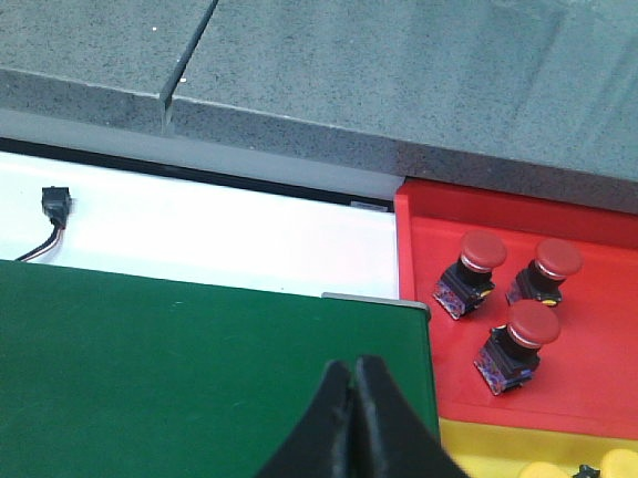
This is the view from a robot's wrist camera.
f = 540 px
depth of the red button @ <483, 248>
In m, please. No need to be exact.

The red button @ <483, 248> sits 0.43 m from the camera.

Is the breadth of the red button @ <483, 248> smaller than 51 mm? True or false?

true

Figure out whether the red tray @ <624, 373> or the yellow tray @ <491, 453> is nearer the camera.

When the yellow tray @ <491, 453> and the red tray @ <624, 373> are compared by distance to the camera, the closer is the yellow tray.

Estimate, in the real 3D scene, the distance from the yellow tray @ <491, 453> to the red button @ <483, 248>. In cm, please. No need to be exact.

The distance separating the yellow tray @ <491, 453> and the red button @ <483, 248> is roughly 15 cm.

